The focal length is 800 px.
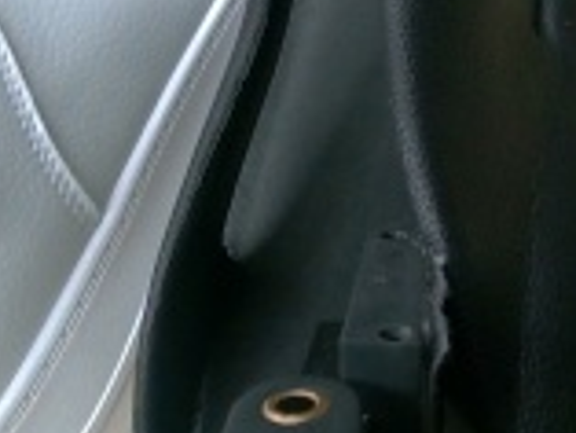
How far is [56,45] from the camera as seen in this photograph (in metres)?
0.205

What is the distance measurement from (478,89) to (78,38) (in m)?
0.138

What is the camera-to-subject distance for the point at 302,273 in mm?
162

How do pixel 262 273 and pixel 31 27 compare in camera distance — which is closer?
pixel 262 273

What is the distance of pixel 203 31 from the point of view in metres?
0.230

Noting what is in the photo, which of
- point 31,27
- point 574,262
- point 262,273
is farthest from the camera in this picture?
point 31,27

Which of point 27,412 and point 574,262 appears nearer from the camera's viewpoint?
point 574,262

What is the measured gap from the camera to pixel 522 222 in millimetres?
92

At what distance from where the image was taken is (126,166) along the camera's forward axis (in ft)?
0.687

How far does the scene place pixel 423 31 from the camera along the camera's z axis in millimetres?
92

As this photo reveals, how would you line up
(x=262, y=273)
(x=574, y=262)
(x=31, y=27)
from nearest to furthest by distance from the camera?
1. (x=574, y=262)
2. (x=262, y=273)
3. (x=31, y=27)

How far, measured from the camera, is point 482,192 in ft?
0.297

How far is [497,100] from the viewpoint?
3.72 inches

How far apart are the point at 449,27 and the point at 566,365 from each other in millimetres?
42

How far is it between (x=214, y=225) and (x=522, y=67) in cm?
8.7

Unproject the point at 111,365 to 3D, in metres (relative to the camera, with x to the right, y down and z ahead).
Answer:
(-0.039, 0.035, 0.198)

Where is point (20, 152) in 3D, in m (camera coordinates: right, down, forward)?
(-0.057, -0.014, 0.193)

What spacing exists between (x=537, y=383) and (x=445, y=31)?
0.138 feet

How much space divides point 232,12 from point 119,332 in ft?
0.313

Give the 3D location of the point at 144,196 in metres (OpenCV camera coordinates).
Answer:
(-0.034, -0.005, 0.210)

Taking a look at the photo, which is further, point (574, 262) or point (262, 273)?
point (262, 273)

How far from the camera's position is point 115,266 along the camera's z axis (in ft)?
0.664

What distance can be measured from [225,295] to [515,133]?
0.300ft
